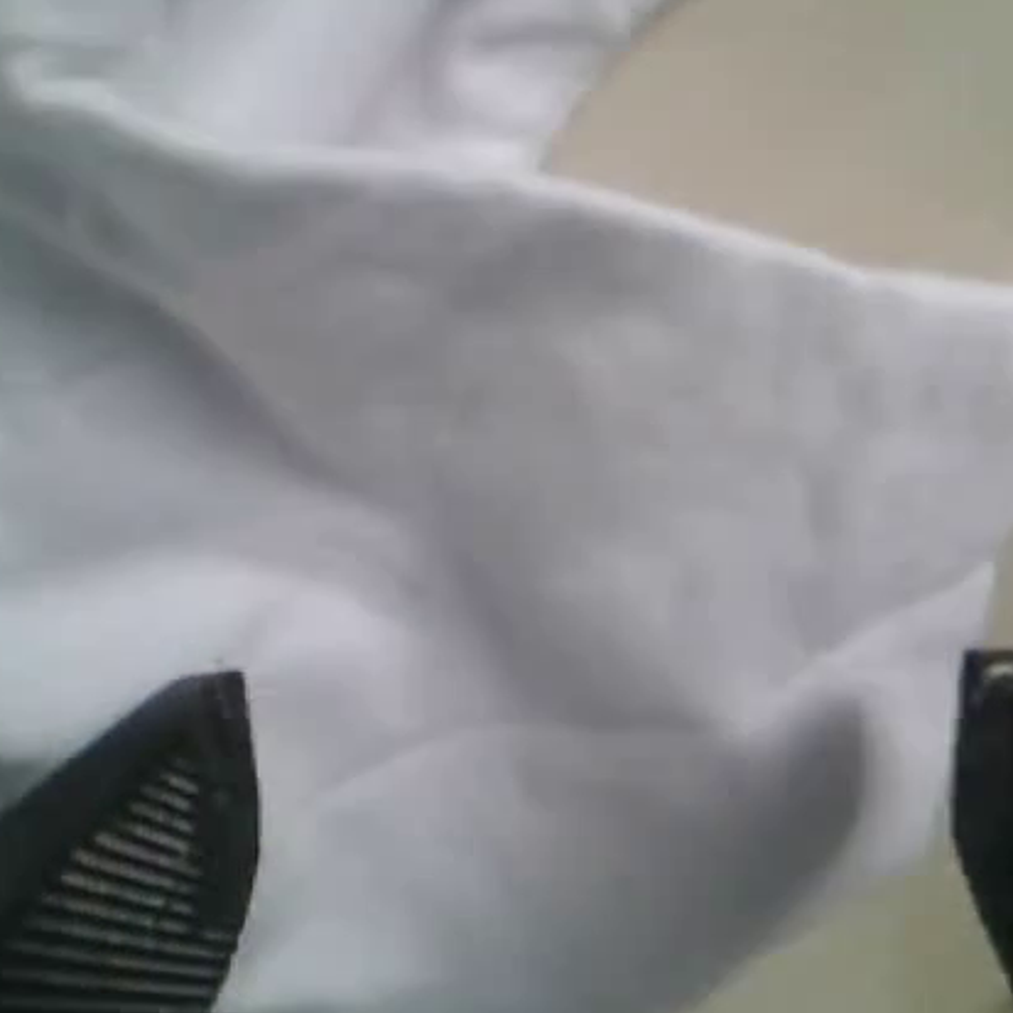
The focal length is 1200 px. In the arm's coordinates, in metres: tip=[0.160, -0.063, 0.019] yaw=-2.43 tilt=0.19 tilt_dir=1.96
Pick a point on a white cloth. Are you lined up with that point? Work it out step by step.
White cloth: at (587, 513)
Spot straight below the gripper: (615, 571)
Offset right in the picture ≈ -0.004 m
Offset up in the picture ≈ 0.007 m
Picture right, in the arm's axes = (cos(yaw), sin(yaw)) = (cos(-2.43), sin(-2.43)) = (-0.757, -0.653)
Picture up, in the arm's axes = (-sin(yaw), cos(yaw)) = (0.653, -0.757)
Move = offset right * picture right + offset up * picture up = -0.004 * (-0.757, -0.653) + 0.007 * (0.653, -0.757) = (0.008, -0.003) m
Target = tip + move = (0.160, -0.063) + (0.008, -0.003) = (0.168, -0.066) m
Distance to move = sqrt(0.008^2 + (-0.003)^2) = 0.009 m
Lined up (within 0.02 m)? 0.009 < 0.02, so yes
